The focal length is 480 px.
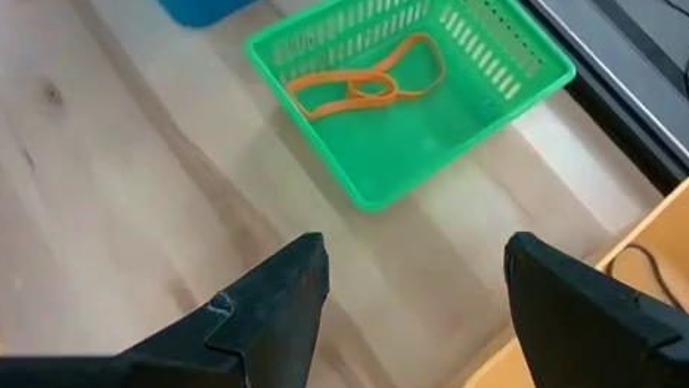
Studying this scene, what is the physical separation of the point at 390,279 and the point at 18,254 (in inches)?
7.64

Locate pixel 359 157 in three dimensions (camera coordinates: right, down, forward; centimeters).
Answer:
(0.9, -2.2, 29.0)

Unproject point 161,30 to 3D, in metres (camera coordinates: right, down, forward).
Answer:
(-0.115, -0.104, 0.308)

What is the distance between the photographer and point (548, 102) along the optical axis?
1.043 ft

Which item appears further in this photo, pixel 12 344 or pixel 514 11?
pixel 514 11

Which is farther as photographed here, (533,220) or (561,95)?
(561,95)

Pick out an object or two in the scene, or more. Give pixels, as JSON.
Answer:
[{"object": "band", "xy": [357, 81]}]

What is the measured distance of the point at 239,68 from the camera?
0.30 meters

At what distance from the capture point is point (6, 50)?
294 mm

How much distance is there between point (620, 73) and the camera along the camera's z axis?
53.53 inches

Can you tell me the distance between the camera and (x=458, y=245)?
28.0cm

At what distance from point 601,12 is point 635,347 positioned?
167.8 cm

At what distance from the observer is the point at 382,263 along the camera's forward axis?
10.76 inches

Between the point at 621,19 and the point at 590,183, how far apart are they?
144.1 centimetres

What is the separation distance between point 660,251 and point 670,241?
0.039ft

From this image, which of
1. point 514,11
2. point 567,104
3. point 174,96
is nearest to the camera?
point 514,11

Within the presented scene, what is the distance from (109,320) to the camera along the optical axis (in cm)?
25.2

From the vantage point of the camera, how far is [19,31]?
298mm
